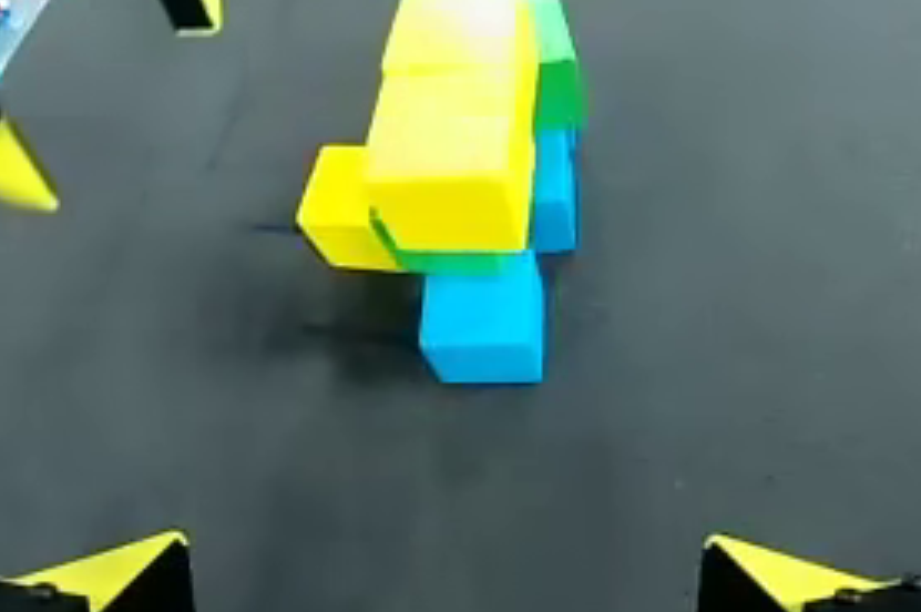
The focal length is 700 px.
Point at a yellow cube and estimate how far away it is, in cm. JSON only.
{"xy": [330, 211], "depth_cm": 21.8}
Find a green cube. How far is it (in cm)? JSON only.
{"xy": [560, 84], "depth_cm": 19.2}
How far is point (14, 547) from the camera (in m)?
0.221
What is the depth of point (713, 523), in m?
0.176
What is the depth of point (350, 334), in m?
0.230
